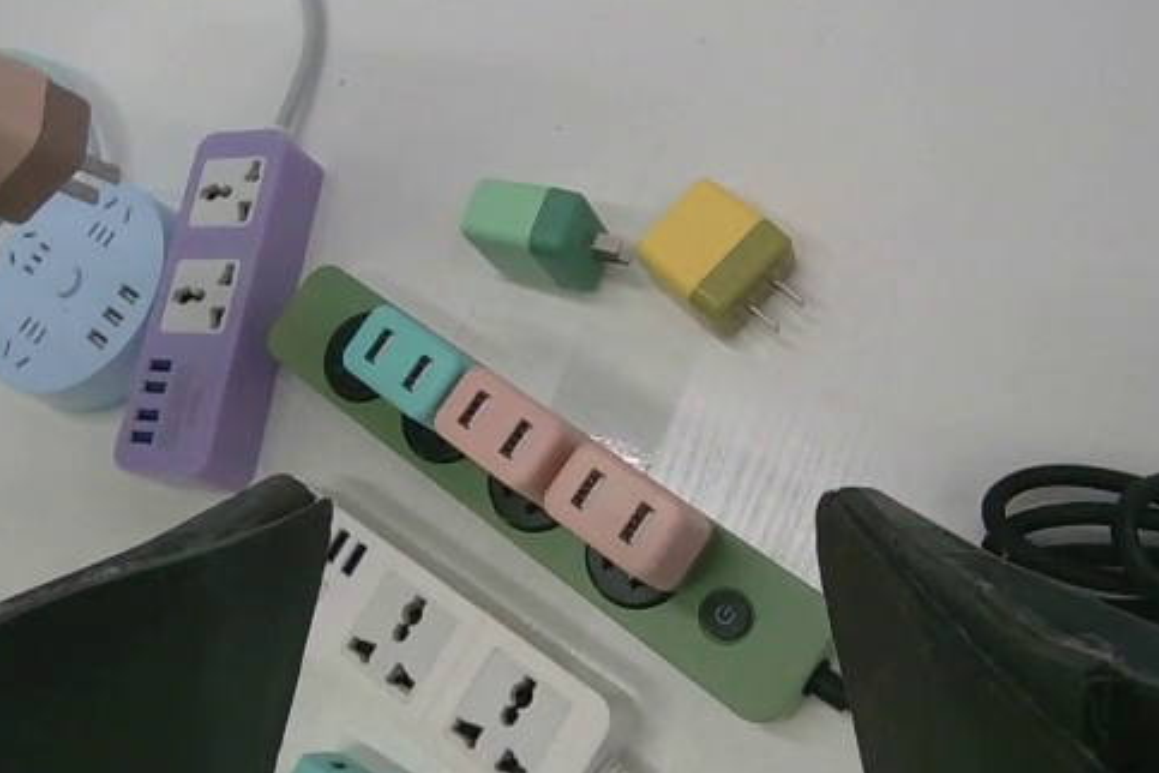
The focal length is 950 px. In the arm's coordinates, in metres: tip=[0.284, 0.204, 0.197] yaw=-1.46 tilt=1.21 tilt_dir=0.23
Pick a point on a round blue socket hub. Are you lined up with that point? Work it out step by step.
Round blue socket hub: pixel (51, 284)
Going straight down, the gripper lands at: (734, 603)
Gap right in the image: about -0.308 m
Gap up in the image: about 0.151 m
Image right, in the arm's axes = (cos(yaw), sin(yaw)) = (cos(-1.46), sin(-1.46)) = (0.111, -0.994)
Image up, in the arm's axes = (-sin(yaw), cos(yaw)) = (0.994, 0.111)
Move = gap right * image right + gap up * image up = -0.308 * (0.111, -0.994) + 0.151 * (0.994, 0.111) = (0.116, 0.323) m
Goal = tip + move = (0.284, 0.204) + (0.116, 0.323) = (0.400, 0.527) m
Distance to move = sqrt(0.116^2 + 0.323^2) = 0.343 m
Lined up (within 0.02 m)? 0.343 >= 0.02, so no
